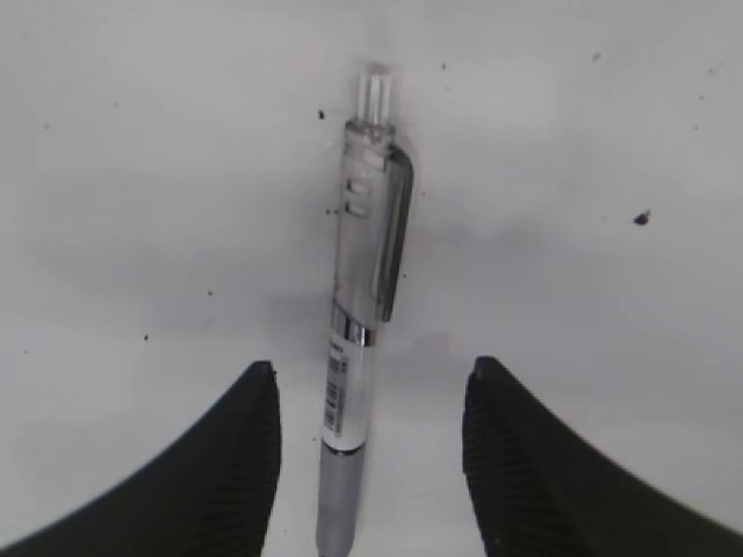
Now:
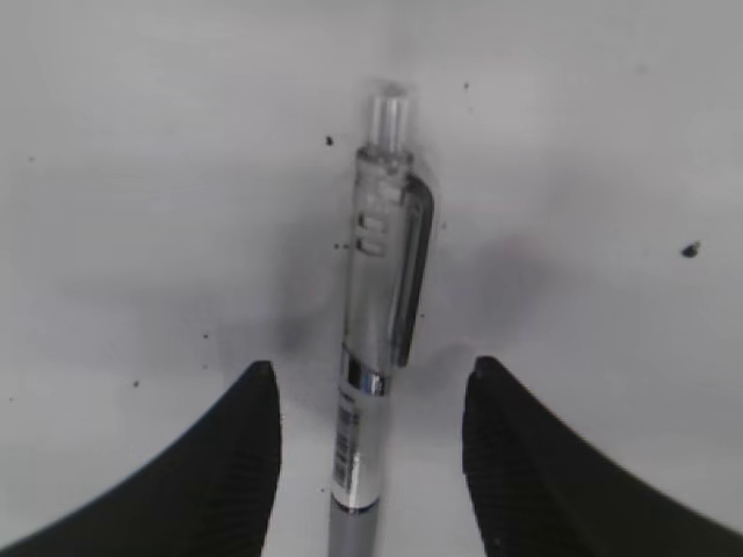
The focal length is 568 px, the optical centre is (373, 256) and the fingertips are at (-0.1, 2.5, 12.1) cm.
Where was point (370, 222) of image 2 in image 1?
[357, 187]
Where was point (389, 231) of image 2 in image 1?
[373, 196]
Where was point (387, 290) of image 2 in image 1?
[371, 250]
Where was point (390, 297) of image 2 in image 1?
[374, 257]
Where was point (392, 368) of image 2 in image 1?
[377, 323]
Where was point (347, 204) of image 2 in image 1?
[337, 172]
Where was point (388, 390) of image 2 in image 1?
[373, 342]
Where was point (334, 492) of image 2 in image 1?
[325, 437]
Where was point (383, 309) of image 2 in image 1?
[368, 267]
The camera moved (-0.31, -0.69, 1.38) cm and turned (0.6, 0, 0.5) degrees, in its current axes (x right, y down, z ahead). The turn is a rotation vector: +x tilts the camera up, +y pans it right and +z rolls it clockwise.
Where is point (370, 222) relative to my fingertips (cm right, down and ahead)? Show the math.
In image 1: (357, 187)
Lens distortion: small
With the camera's turn undone = (357, 187) rotated by (-0.6, 0, -0.5) degrees = (356, 193)
Shift in y = 193 − 222 = -29 px
Pixels from centre = 193 − 256 = -63 px
Depth = (focal length × move down − pixels from centre × move ahead) ÷ shift = (568 × (-0.69) − (-63) × 1.38) ÷ (-29) = (-391.92 − (-86.94)) ÷ (-29) = -304.98 ÷ (-29) = 10.5 cm
Right of the camera = (x − centre x) × depth ÷ focal length = (370 − 373) × 10.5 ÷ 568 = -0.1 cm
Down from the camera = (y − centre y) × depth ÷ focal length = (222 − 256) × 10.5 ÷ 568 = -0.6 cm
From the fingertips = (right, down, depth) − fingertips = (-0.1, -0.6, 10.5) − (-0.1, 2.5, 12.1) = (0.0, -3.1, -1.6) cm
Between the fingers? no
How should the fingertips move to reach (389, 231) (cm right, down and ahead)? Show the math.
In image 1: (373, 196)
Lens distortion: small
With the camera's turn undone = (373, 196) rotated by (-0.6, 0, -0.5) degrees = (373, 202)
Shift in y = 202 − 231 = -29 px
Pixels from centre = 202 − 256 = -54 px
Depth = (focal length × move down − pixels from centre × move ahead) ÷ shift = (568 × (-0.69) − (-54) × 1.38) ÷ (-29) = (-391.92 − (-74.52)) ÷ (-29) = -317.4 ÷ (-29) = 10.9 cm
Right of the camera = (x − centre x) × depth ÷ focal length = (389 − 373) × 10.9 ÷ 568 = 0.3 cm
Down from the camera = (y − centre y) × depth ÷ focal length = (231 − 256) × 10.9 ÷ 568 = -0.5 cm
From the fingertips = (right, down, depth) − fingertips = (0.3, -0.5, 10.9) − (-0.1, 2.5, 12.1) = (0.4, -3.0, -1.2) cm
Between the fingers? no
